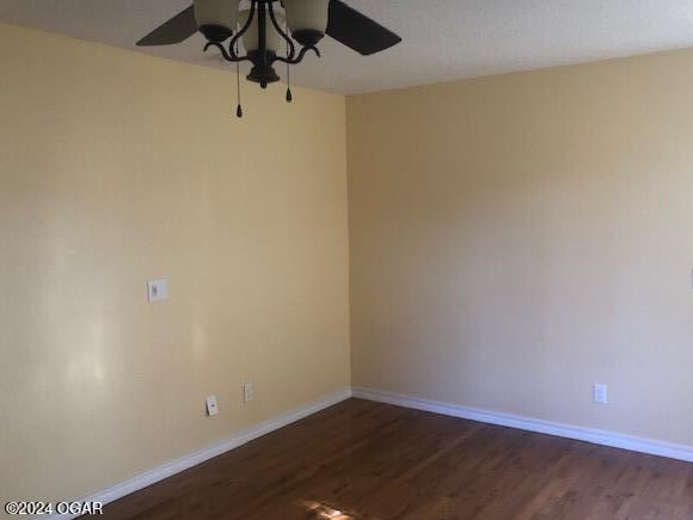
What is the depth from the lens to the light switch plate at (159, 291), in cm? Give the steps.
Opposite edges: (157, 278), (157, 300)
Real size across the line of sight ≈ 12.5 cm
Size in the image = 300 - 278 = 22 px
Focal length ≈ 590 px
Distance = focal length × real size / size in the image = 590 × 12.5 / 22 = 335.2 cm
